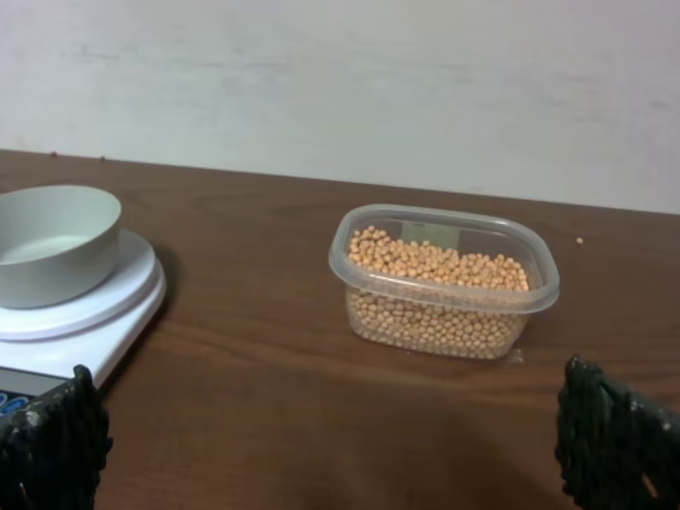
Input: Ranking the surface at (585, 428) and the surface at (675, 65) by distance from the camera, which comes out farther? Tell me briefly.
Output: The surface at (675, 65) lies farther out.
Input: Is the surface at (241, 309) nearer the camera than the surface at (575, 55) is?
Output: Yes.
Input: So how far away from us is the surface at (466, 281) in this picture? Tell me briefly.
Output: Roughly 13.8 inches.
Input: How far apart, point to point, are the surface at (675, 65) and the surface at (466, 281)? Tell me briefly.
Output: It comes to 15.4 inches.
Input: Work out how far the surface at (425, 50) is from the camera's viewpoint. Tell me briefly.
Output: It's about 21.0 inches away.
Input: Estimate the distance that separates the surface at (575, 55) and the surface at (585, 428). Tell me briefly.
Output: Roughly 21.7 inches.
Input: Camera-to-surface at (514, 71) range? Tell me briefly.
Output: 21.0 inches or so.
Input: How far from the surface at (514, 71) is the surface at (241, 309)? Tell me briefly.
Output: The distance is about 16.3 inches.
